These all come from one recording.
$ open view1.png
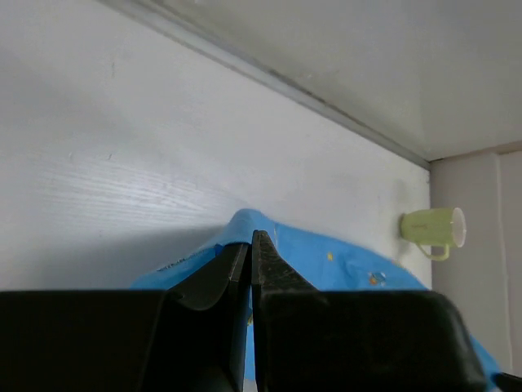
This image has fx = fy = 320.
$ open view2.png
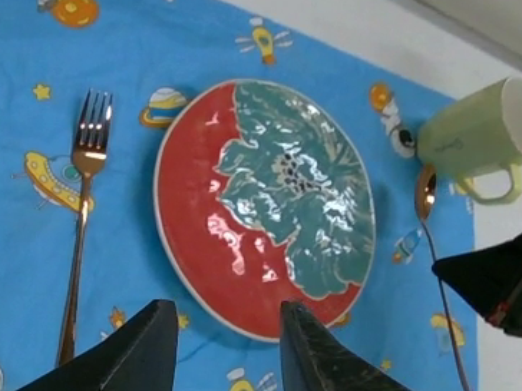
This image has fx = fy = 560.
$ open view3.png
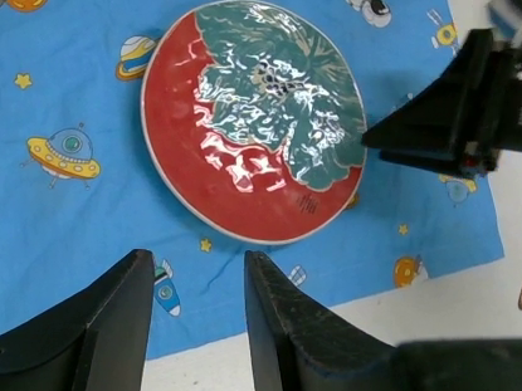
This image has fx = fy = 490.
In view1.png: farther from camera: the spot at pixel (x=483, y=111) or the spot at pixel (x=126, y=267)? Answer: The spot at pixel (x=483, y=111).
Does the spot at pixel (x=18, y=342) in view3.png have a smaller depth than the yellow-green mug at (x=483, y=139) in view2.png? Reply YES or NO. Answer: YES.
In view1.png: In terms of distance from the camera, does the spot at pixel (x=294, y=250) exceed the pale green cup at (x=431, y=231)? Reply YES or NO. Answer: NO.
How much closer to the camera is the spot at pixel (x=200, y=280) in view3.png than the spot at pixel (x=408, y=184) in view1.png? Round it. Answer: 37 cm.
